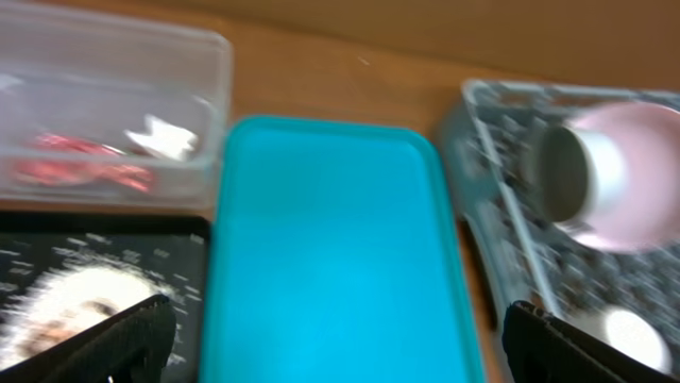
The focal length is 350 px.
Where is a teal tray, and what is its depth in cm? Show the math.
Pixel: (338, 302)
Opposite edges: (214, 250), (457, 250)
Size in the image = 457 - 214 = 243 px
True size ≈ 30.5 cm
Distance from the camera = focal length · true size / size in the image = 350 · 30.5 / 243 = 43.9 cm
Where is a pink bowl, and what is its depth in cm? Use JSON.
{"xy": [639, 225], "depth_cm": 41.4}
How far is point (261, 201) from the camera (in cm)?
43.7
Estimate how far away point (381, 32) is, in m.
0.604
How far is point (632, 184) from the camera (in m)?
0.430
